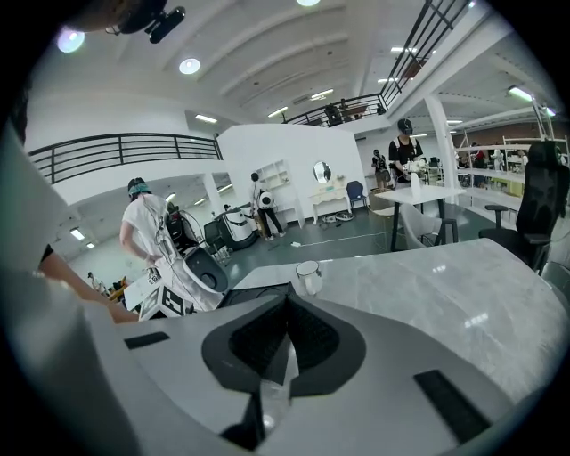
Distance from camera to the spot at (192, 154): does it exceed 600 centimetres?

no

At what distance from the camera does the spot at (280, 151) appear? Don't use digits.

three hundred forty-two centimetres

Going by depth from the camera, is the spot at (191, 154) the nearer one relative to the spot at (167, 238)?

no

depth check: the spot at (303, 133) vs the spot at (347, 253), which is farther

the spot at (303, 133)

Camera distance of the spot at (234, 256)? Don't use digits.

three hundred eighteen centimetres

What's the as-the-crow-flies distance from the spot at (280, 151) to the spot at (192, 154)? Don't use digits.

two hundred sixty-eight centimetres

